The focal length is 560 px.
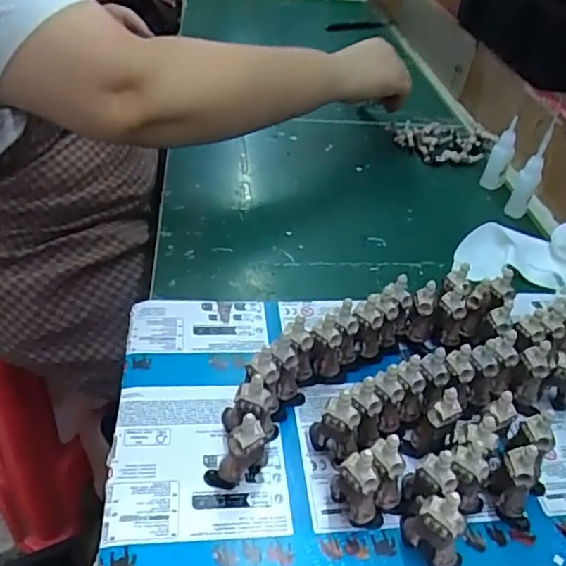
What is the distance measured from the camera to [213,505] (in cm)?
33.2

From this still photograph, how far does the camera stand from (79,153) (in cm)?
70.2

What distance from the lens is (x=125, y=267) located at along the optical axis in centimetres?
70.1

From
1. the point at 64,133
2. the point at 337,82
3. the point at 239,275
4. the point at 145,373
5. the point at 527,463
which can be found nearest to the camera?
the point at 527,463

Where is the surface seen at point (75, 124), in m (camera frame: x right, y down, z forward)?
(-0.190, -0.146, 0.514)

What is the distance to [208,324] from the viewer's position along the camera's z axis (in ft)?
1.454

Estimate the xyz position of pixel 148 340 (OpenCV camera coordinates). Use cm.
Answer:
(-10.2, 4.3, 42.2)

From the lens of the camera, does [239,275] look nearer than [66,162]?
Yes

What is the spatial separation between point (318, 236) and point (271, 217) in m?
0.060

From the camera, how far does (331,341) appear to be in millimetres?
387

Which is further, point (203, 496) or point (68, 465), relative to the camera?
point (68, 465)

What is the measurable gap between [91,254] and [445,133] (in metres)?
0.462

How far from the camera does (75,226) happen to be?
0.695m

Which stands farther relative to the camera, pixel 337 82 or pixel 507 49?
pixel 507 49

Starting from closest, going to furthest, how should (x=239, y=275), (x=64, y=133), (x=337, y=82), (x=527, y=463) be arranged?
(x=527, y=463), (x=239, y=275), (x=337, y=82), (x=64, y=133)

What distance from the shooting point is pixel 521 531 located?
13.36 inches

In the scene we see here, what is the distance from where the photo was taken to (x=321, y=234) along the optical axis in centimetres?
56.2

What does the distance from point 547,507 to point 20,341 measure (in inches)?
23.02

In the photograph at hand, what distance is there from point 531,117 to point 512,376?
37.7 cm

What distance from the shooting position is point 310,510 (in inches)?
13.26

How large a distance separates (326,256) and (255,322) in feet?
0.371

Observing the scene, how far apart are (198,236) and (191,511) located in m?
0.268

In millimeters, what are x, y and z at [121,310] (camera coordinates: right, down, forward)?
(-199, 34, 692)
